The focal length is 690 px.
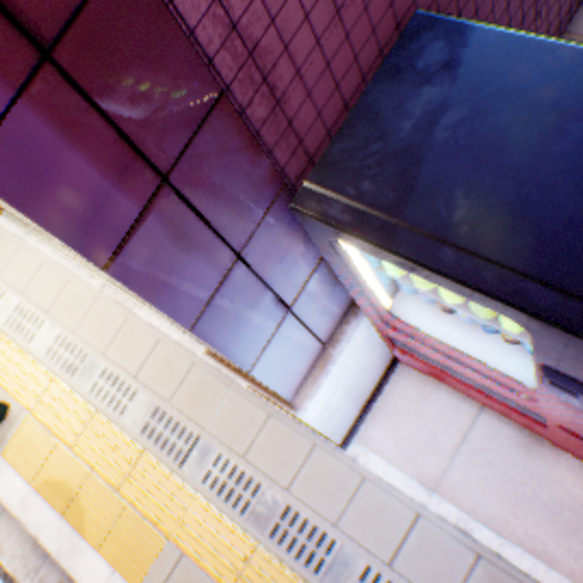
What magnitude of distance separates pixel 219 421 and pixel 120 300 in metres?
1.28

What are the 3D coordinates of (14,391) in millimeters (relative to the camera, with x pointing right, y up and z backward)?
(-2160, -766, -5145)

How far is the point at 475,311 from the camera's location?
2905 mm

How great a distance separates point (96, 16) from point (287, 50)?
989 mm

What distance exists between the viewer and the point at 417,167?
2409 mm

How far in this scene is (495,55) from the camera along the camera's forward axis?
2.47m

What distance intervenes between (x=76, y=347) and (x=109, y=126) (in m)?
3.67

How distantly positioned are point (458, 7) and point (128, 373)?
124 inches

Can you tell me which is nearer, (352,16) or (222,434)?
(352,16)

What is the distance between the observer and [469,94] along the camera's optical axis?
245 cm

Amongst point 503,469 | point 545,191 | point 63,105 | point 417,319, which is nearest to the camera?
point 63,105

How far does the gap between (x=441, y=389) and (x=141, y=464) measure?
1.99 meters

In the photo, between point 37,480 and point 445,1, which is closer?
point 445,1

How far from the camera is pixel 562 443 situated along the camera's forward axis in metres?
3.71

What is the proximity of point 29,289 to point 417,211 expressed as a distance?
4050 millimetres

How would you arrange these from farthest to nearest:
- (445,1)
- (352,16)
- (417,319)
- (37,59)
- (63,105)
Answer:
(417,319) > (445,1) > (352,16) > (63,105) > (37,59)

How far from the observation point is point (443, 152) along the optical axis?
240 centimetres

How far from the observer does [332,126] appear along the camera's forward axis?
2.91 m

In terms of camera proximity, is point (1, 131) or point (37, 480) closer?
point (1, 131)

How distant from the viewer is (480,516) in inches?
155

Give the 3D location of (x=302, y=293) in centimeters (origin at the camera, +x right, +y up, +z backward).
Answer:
(3, 0, -310)

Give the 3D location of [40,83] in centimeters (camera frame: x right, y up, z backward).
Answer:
(-58, 48, -151)

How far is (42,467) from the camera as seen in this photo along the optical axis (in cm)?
484
